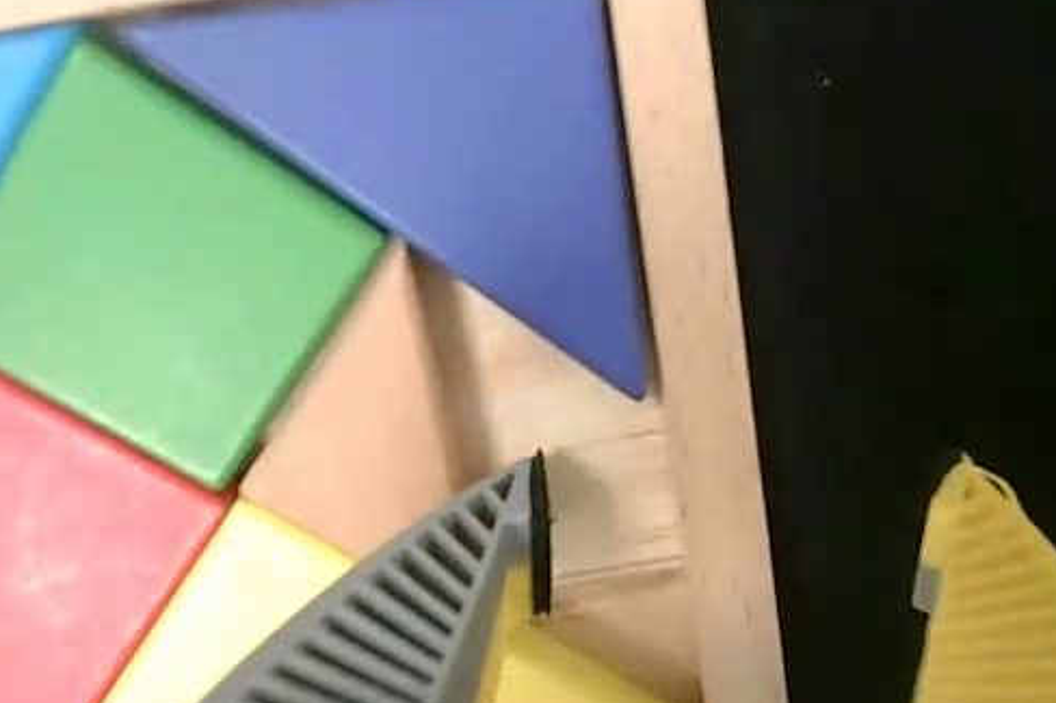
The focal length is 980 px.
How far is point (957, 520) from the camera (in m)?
0.115
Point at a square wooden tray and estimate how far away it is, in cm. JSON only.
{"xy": [665, 574], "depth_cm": 12.4}
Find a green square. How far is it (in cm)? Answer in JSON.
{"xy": [150, 271], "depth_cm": 10.6}
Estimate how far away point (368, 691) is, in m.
0.088
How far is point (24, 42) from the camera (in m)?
0.099
